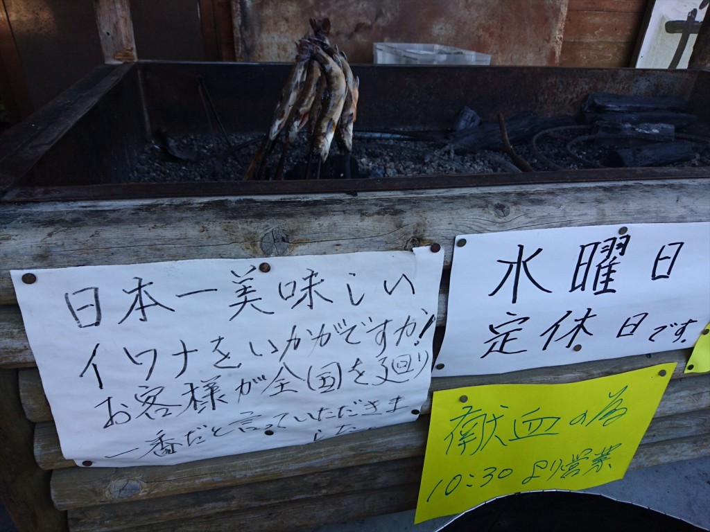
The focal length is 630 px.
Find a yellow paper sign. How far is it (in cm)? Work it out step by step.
Pixel: (534, 438)
Opposite edges: (423, 470), (659, 400)
Size in pixels = sqrt((659 - 423)**2 + (470 - 400)**2) = 246 px
Physical size ~ 34.2 cm
Distance from the camera = focal length * physical size / size in pixels = 630 * 34.2 / 246 = 87.6 cm
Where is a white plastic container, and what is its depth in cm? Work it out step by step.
Pixel: (424, 54)
Opposite edges: (374, 51), (490, 58)
Size in pixels = sqrt((490 - 374)**2 + (58 - 51)**2) = 116 px
Physical size ~ 28.6 cm
Distance from the camera = focal length * physical size / size in pixels = 630 * 28.6 / 116 = 155.3 cm
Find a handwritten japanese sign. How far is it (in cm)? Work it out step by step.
Pixel: (228, 350)
Opposite edges: (39, 368), (434, 329)
Size in pixels = sqrt((434 - 39)**2 + (368 - 329)**2) = 397 px
Physical size ~ 44.1 cm
Distance from the camera = focal length * physical size / size in pixels = 630 * 44.1 / 397 = 70.0 cm
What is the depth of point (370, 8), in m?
1.721
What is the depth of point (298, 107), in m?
0.949
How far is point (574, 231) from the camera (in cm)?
71.5
